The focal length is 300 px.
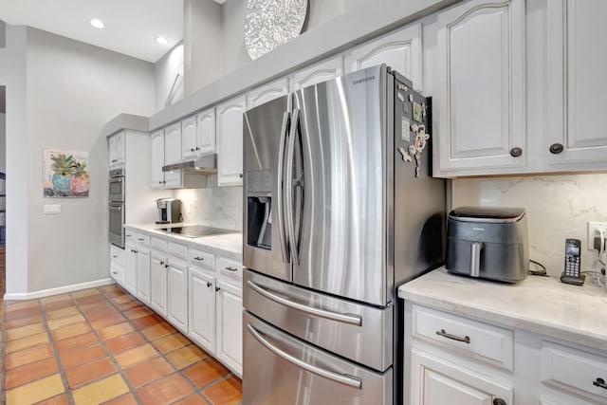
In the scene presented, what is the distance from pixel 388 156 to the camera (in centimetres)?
113

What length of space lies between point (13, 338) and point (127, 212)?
159 cm

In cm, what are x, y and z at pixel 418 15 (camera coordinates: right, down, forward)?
(55, -89, 141)

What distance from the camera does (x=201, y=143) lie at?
9.69 feet

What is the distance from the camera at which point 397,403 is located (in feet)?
3.96

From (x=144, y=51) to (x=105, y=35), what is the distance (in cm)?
51

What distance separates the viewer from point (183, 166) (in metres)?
3.00

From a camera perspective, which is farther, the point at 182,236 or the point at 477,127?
the point at 182,236

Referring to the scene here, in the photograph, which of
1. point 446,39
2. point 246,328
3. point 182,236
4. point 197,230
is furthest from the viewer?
point 197,230

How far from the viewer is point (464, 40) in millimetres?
1283

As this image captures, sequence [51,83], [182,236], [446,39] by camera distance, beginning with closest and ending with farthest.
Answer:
[446,39]
[182,236]
[51,83]

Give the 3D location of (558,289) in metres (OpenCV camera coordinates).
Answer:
(0.99, 0.34, 1.15)

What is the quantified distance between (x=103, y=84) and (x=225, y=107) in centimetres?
273

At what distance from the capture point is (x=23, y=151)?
3.59 metres

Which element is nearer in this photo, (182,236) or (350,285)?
(350,285)

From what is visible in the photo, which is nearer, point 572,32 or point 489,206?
point 572,32

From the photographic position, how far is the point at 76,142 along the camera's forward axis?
156 inches

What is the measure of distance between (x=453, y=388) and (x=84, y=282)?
15.2ft

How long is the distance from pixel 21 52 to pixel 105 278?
3.03 meters

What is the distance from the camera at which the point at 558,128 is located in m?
1.07

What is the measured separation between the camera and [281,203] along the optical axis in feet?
4.67

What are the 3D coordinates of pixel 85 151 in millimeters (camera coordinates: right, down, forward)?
(-2971, -699, 4031)

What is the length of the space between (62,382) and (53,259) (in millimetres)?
2434
